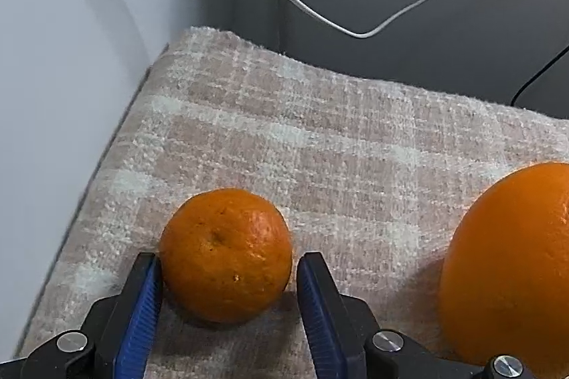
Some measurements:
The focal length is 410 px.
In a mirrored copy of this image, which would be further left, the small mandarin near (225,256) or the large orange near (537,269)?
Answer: the large orange
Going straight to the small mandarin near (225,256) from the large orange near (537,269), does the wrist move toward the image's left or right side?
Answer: left
